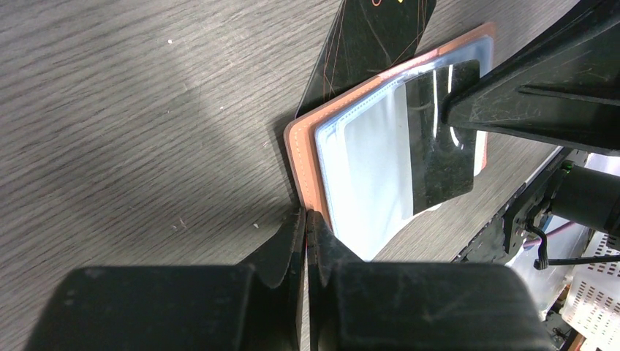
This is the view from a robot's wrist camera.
real distance the spot at column 142, row 53 to the spot at column 253, row 152: 5.1 cm
true distance the spot at column 8, row 115 to the spot at column 531, row 93: 20.0 cm
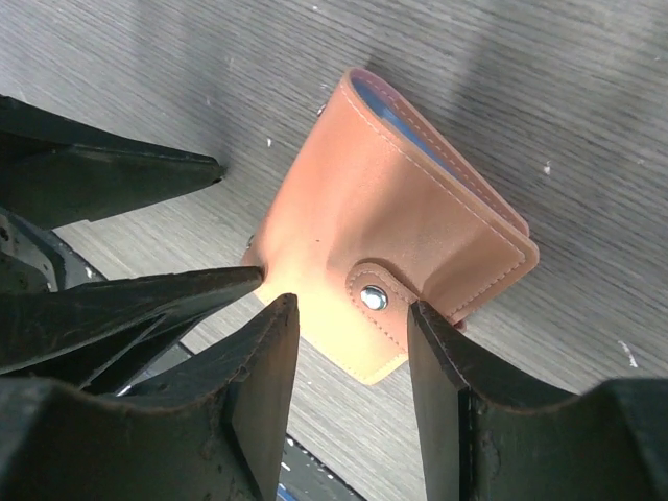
real distance the spot at column 649, row 144 to the spot at column 5, row 350: 16.3 cm
true distance the spot at column 299, row 116 to the spot at column 658, row 287: 12.7 cm
